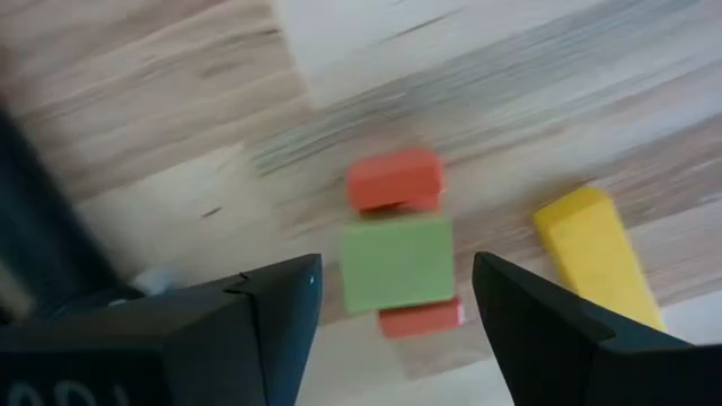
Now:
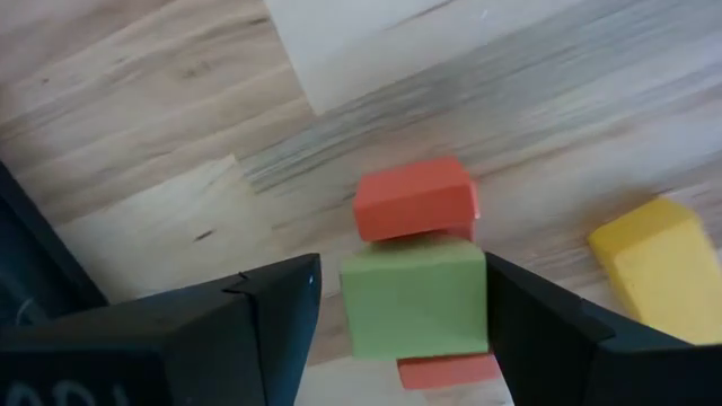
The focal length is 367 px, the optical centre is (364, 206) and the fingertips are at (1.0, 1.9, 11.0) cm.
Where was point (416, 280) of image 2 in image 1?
[397, 238]
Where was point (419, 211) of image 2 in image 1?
[399, 185]
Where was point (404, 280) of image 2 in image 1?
[388, 238]
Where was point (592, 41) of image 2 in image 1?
[534, 59]
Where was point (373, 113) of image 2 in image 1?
[363, 110]
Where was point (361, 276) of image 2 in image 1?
[354, 240]
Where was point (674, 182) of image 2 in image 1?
[596, 172]
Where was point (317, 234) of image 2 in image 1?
[312, 212]
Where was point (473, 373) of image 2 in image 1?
[442, 322]
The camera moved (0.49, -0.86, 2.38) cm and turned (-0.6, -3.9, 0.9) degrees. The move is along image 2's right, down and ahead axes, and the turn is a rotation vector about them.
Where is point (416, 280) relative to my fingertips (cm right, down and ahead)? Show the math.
Same point in image 1: (397, 238)
Lens distortion: small
Without the rotation = (397, 238) rotated by (0.6, 3.9, -0.9) degrees = (423, 234)
Parallax in y = 234 - 280 = -46 px
Pixels from centre = 234 - 206 = 28 px
Depth = (focal length * move down - pixels from centre * move ahead) / parallax = (367 * (-0.86) - 28 * 2.38) / (-46) = (-315.62 - 66.64) / (-46) = -382.26 / (-46) = 8.3 cm
Right of the camera = (x - centre x) * depth / focal length = (416 - 364) * 8.3 / 367 = 1.2 cm
Down from the camera = (y - centre y) * depth / focal length = (280 - 206) * 8.3 / 367 = 1.7 cm
From the fingertips = (right, down, depth) - fingertips = (1.2, 1.7, 8.3) - (1.0, 1.9, 11.0) = (0.2, -0.2, -2.7) cm
Between the fingers? maybe
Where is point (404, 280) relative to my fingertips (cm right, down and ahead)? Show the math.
Same point in image 1: (388, 238)
Lens distortion: small
Without the rotation = (388, 238) rotated by (0.6, 3.9, -0.9) degrees = (414, 234)
Parallax in y = 234 - 280 = -46 px
Pixels from centre = 234 - 206 = 28 px
Depth = (focal length * move down - pixels from centre * move ahead) / parallax = (367 * (-0.86) - 28 * 2.38) / (-46) = (-315.62 - 66.64) / (-46) = -382.26 / (-46) = 8.3 cm
Right of the camera = (x - centre x) * depth / focal length = (404 - 364) * 8.3 / 367 = 0.9 cm
Down from the camera = (y - centre y) * depth / focal length = (280 - 206) * 8.3 / 367 = 1.7 cm
From the fingertips = (right, down, depth) - fingertips = (0.9, 1.7, 8.3) - (1.0, 1.9, 11.0) = (-0.1, -0.2, -2.7) cm
Between the fingers? maybe
